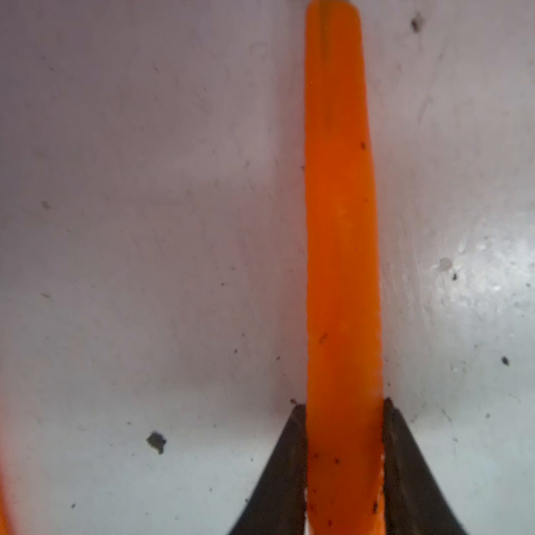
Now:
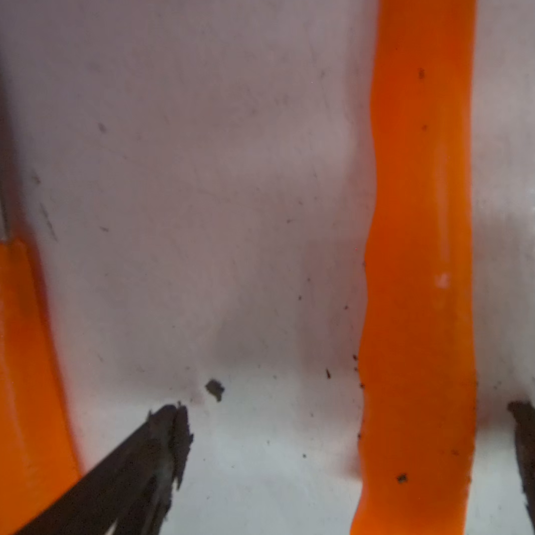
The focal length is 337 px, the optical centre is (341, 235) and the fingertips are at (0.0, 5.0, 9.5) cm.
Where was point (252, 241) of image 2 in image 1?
[189, 302]
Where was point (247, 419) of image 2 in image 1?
[189, 468]
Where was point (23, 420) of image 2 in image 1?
out of view
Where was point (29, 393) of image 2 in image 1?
out of view
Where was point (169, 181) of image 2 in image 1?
[111, 251]
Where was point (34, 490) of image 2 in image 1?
out of view
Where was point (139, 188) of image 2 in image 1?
[82, 258]
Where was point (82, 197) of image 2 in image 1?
[24, 267]
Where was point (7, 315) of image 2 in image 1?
out of view
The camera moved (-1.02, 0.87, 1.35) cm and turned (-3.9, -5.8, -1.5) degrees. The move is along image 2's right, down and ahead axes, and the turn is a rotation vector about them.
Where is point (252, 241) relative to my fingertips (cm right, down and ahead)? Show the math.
Same point in image 1: (189, 302)
Lens distortion: small, but non-square pixels can throw off triangulation
Estimated depth ≈ 8.5 cm
Right of the camera = (x - centre x) * depth / focal length = (252 - 341) * 8.5 / 337 = -2.2 cm
Down from the camera = (y - centre y) * depth / focal length = (241 - 235) * 8.5 / 337 = 0.2 cm
From the fingertips = (right, down, depth) - fingertips = (-2.2, 0.2, 8.5) - (0.0, 5.0, 9.5) = (-2.2, -4.8, -1.0) cm
Is that point where the fingertips would close? no
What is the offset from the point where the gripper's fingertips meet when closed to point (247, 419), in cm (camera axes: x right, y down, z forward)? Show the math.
Same point in image 1: (189, 468)
Lens distortion: small
Without the rotation = (189, 468) rotated by (3.9, 5.8, 1.5) degrees = (228, 424)
Shift in x = 228 - 247 = -19 px
Pixels from centre = 228 - 341 = -113 px
Depth = (focal length * move right - pixels from centre * move ahead) / shift = (337 * (-1.02) - (-113) * 1.35) / (-19) = (-343.74 - (-152.55)) / (-19) = -191.19 / (-19) = 10.1 cm
Right of the camera ≈ -2.8 cm
Down from the camera ≈ 5.2 cm
From the fingertips = (right, down, depth) - fingertips = (-2.8, 5.2, 10.1) - (0.0, 5.0, 9.5) = (-2.8, 0.2, 0.6) cm
Is that point where the fingertips would close? maybe
